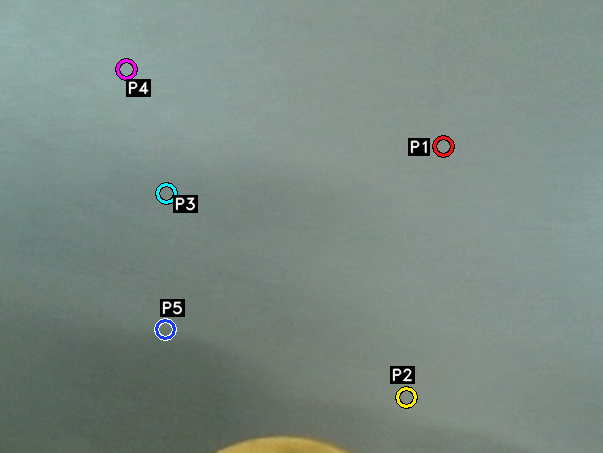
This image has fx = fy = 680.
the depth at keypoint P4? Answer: 244 mm
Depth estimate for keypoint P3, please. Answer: 241 mm
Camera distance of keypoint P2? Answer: 227 mm
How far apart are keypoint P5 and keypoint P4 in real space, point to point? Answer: 92 mm
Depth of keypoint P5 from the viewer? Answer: 242 mm
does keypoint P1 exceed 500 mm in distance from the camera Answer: No
